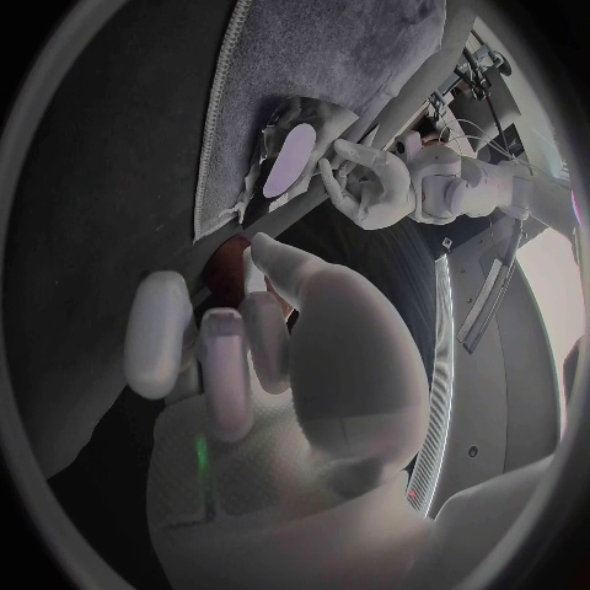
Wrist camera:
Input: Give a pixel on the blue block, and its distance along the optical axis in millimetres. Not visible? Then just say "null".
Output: null
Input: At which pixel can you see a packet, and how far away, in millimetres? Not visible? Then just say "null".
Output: (291,159), 154 mm
